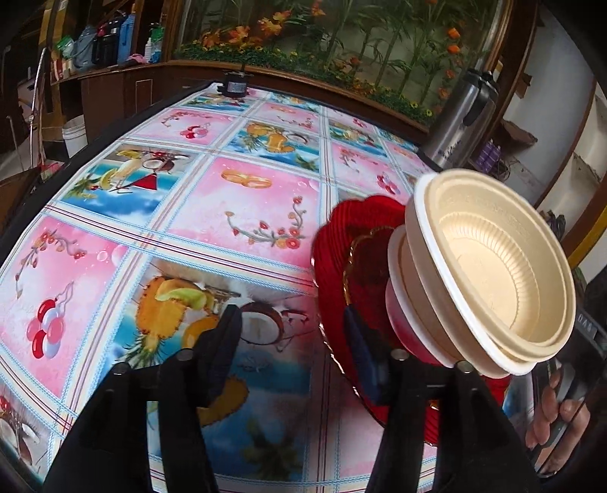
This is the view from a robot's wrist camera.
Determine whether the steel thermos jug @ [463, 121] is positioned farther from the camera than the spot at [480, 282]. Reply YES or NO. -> YES
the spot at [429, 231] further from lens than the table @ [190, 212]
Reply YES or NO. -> NO
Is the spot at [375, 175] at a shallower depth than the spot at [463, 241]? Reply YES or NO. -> NO
